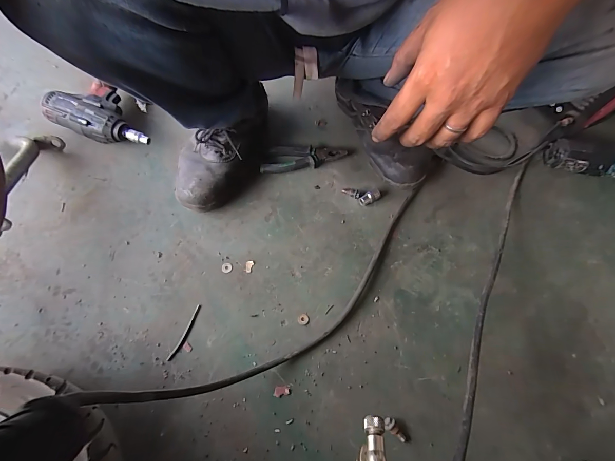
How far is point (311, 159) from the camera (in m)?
0.61
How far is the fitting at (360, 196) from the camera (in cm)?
59.7
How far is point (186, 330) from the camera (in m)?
0.49
